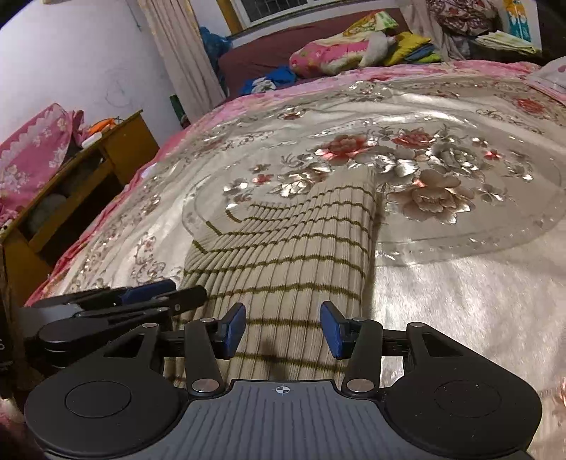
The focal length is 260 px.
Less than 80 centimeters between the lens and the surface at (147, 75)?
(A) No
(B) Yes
A
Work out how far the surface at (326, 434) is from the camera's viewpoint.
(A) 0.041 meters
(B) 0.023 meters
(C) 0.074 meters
A
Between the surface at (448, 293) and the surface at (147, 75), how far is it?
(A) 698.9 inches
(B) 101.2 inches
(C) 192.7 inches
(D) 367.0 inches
B
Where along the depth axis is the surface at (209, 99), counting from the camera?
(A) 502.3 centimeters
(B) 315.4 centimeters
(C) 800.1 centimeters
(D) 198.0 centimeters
D
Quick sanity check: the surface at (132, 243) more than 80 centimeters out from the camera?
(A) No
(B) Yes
A
